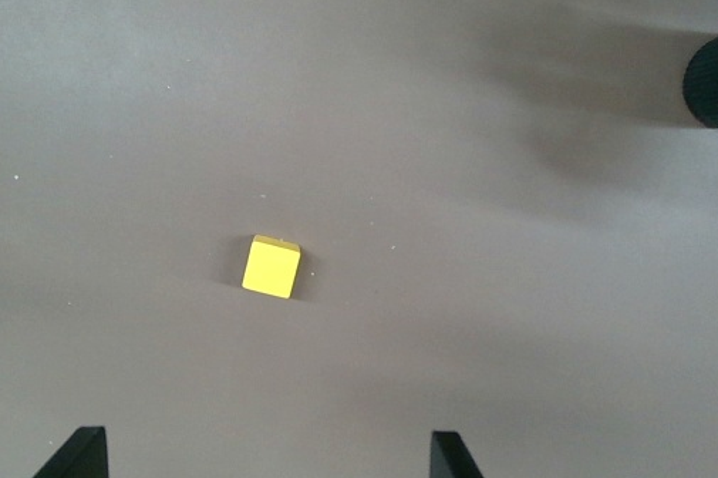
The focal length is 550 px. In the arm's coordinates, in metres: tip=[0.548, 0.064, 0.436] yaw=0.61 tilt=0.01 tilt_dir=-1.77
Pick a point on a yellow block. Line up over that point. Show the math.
Yellow block: pixel (273, 259)
Spot straight below the gripper: (300, 254)
Gap right in the picture ≈ -0.027 m
Gap up in the picture ≈ -0.006 m
Picture right, in the arm's axes = (cos(yaw), sin(yaw)) = (cos(0.61), sin(0.61)) = (0.820, 0.573)
Picture up, in the arm's axes = (-sin(yaw), cos(yaw)) = (-0.573, 0.820)
Move = gap right × picture right + gap up × picture up = -0.027 × (0.820, 0.573) + (-0.006) × (-0.573, 0.820) = (-0.019, -0.020) m
New position = tip + move = (0.548, 0.064) + (-0.019, -0.020) = (0.529, 0.044) m
Distance to move = √((-0.019)² + (-0.020)²) = 0.028 m
Lined up before moving (within 0.02 m)? 0.028 ≥ 0.02, so no
